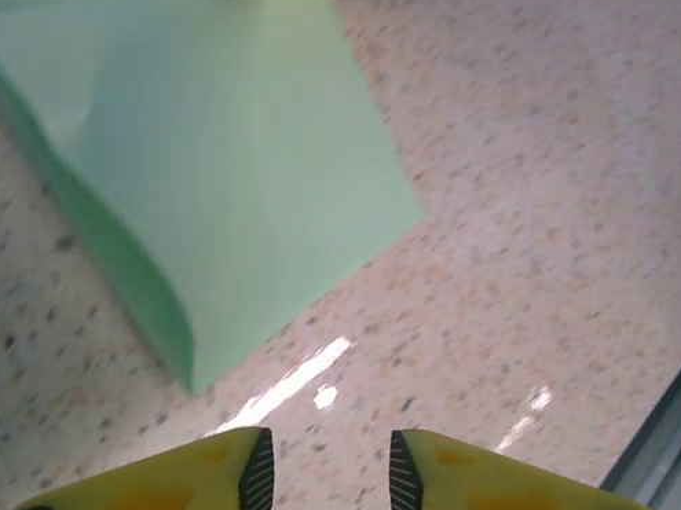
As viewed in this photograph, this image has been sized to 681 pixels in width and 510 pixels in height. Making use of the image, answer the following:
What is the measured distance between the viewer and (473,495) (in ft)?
0.223

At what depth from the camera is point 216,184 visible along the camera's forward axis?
136 millimetres

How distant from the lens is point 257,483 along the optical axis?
0.078m

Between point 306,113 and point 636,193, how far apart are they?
0.182 meters

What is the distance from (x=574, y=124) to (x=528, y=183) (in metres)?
0.042

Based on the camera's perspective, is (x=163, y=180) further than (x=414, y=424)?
No

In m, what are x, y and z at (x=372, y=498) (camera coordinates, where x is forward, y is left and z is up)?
(0.163, -0.010, -0.074)

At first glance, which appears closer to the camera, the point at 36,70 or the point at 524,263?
the point at 36,70

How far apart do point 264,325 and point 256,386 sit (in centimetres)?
1.6

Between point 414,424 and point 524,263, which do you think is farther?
point 524,263

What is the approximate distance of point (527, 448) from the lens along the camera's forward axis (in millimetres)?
205

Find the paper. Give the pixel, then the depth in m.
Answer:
[229,134], 0.138 m

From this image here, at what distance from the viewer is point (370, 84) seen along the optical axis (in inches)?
6.53

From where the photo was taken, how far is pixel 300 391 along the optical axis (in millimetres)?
149

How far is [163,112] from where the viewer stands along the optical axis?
5.08 inches

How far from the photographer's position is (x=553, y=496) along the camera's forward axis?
0.066 meters

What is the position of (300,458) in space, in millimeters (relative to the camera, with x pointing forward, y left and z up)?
(148, 11, -57)

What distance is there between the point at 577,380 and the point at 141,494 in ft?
0.658
